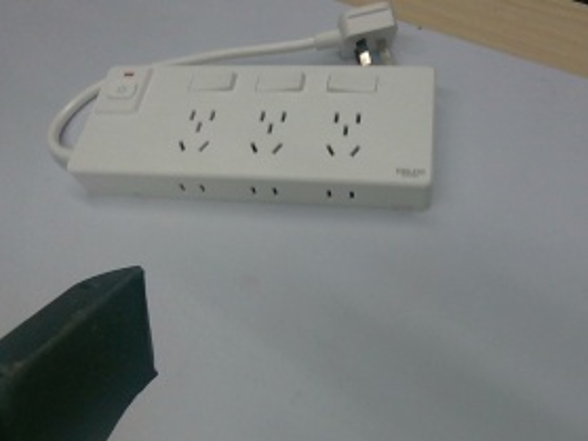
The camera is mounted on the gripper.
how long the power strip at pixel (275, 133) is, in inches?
It measures roughly 8.2 in.
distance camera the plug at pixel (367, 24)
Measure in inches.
11.2 in, roughly.
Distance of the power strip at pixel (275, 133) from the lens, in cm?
The power strip at pixel (275, 133) sits about 26.2 cm away.
